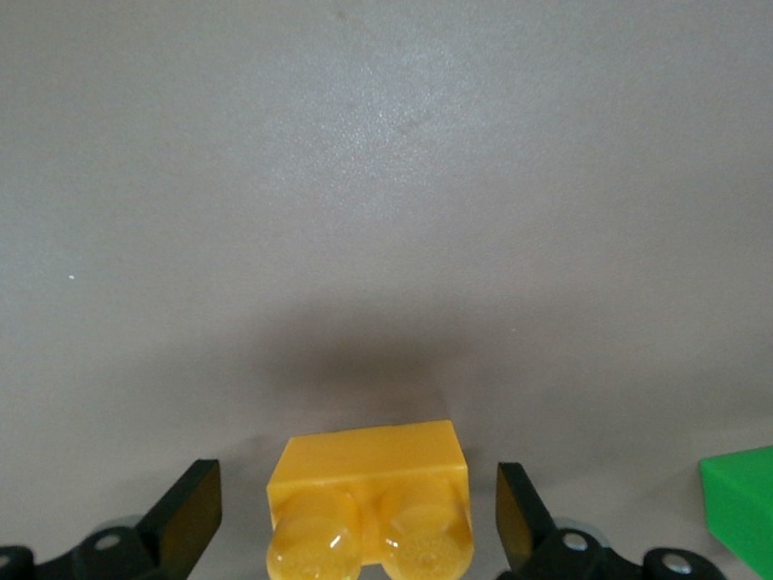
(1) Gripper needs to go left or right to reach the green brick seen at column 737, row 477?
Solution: right
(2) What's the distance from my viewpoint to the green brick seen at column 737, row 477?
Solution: 7 inches
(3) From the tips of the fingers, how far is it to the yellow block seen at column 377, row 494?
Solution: 1 inch
